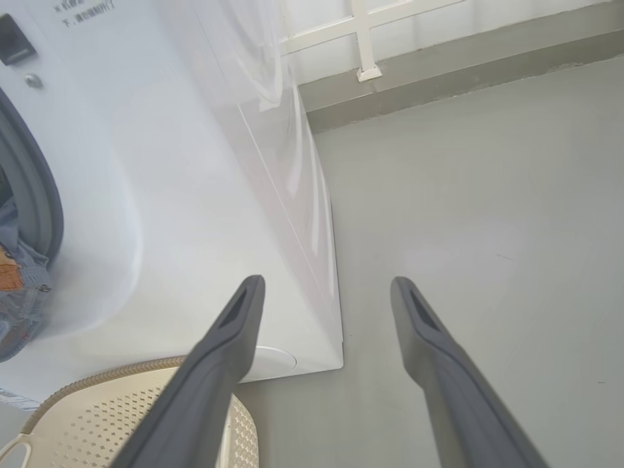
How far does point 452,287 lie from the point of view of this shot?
From where the picture was taken, point 452,287 is about 49.4 centimeters away.
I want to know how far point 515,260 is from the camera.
Looking through the camera, point 515,260 is about 49.5 centimeters away.
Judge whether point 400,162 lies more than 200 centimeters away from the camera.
no
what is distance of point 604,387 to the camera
The z-distance from the camera to point 604,387 is 33.6 centimeters.
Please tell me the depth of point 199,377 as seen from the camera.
Looking through the camera, point 199,377 is about 6.6 centimeters away.
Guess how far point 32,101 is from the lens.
The camera sees point 32,101 at a depth of 20.3 centimeters.
